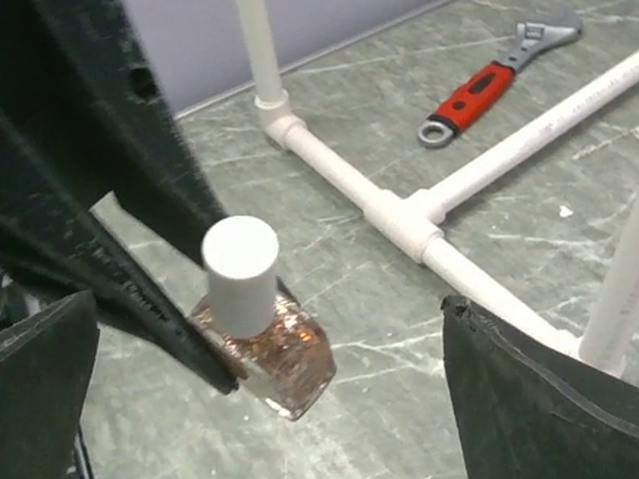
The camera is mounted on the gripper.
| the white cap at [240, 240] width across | 1.4 cm |
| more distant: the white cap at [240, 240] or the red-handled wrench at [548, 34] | The red-handled wrench |
